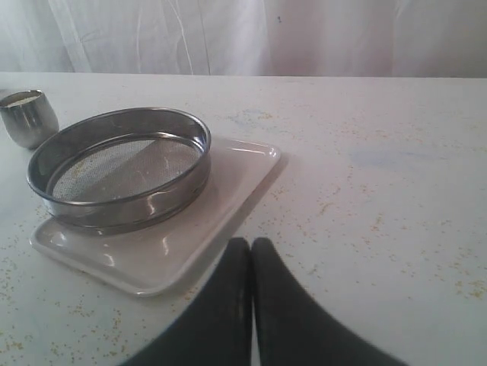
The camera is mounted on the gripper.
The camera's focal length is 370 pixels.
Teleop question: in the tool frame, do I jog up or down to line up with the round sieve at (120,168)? Down.
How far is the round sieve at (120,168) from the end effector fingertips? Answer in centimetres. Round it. About 41 centimetres.
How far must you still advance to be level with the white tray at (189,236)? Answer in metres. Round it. About 0.23 metres.
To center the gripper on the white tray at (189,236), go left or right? Left.
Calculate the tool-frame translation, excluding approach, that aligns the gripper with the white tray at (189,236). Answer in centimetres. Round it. Left by 5 centimetres, then down by 12 centimetres.
